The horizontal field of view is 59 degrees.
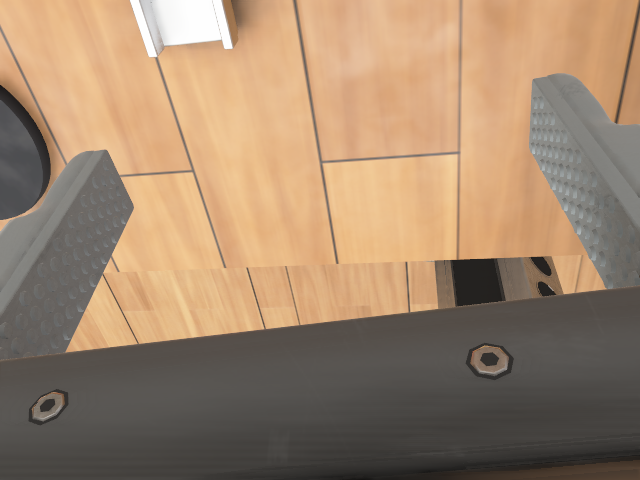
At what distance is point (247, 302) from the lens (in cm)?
196.1

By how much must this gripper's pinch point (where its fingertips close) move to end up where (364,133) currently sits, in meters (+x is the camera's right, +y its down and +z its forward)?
(0.039, -0.065, 0.325)

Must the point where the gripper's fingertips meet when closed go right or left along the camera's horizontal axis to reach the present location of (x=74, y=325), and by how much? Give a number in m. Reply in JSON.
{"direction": "left", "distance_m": 0.054}

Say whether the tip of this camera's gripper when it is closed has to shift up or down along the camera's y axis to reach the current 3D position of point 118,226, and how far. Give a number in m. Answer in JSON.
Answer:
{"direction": "down", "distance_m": 0.021}

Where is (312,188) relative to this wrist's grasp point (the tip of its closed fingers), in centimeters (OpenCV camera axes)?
(-0.6, -2.3, 36.6)

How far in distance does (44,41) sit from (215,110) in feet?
0.475

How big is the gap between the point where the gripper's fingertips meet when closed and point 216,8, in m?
0.279

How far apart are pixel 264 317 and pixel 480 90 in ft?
5.380

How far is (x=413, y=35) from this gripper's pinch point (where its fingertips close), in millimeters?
307

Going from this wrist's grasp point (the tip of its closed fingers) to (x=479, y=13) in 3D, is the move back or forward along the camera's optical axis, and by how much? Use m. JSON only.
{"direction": "forward", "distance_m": 0.255}

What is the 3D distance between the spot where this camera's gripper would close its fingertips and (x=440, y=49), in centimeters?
31.3

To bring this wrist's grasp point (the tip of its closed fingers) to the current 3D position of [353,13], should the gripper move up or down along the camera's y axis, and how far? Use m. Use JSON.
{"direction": "up", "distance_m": 0.142}

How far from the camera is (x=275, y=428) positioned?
0.058 meters

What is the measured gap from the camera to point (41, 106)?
0.493 metres

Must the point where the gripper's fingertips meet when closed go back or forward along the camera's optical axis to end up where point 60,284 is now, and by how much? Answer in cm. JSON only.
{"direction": "back", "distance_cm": 2.8}

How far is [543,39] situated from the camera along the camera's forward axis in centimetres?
41.3

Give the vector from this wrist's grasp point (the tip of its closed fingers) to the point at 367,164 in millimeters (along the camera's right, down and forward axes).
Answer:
(43, -42, 344)

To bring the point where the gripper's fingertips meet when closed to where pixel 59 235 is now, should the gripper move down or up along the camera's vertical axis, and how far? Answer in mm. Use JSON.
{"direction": "down", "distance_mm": 24}

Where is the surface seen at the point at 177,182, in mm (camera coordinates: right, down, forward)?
(-134, -54, 529)

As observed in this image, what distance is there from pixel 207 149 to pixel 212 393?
0.459 m
